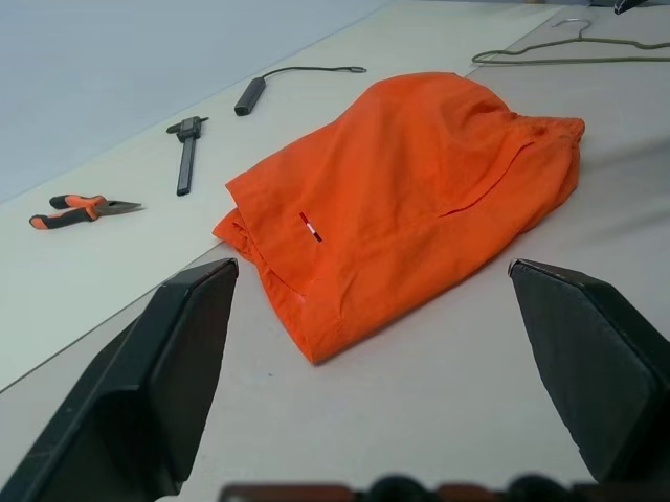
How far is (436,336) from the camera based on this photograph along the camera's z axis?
27.4cm

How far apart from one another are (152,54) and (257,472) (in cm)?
61.1

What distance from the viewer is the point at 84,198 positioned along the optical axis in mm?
496

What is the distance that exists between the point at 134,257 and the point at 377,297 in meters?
0.266

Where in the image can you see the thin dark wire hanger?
(566, 51)

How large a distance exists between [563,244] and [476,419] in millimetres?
159

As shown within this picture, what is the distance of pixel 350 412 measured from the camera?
0.249m

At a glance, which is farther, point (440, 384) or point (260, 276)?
point (260, 276)

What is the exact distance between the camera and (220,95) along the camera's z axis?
705mm

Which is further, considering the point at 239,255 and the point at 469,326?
the point at 239,255

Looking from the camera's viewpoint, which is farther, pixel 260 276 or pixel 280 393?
pixel 260 276

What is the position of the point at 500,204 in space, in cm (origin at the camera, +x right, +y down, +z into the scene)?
(13.1, -3.6, 31.9)

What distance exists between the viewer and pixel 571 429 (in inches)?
3.11

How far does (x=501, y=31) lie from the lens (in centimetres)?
65.8

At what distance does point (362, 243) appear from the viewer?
1.012ft

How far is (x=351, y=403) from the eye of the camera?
0.830 ft

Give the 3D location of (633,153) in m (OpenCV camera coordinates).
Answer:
(0.277, -0.090, 0.370)

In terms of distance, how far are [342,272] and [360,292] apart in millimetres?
21
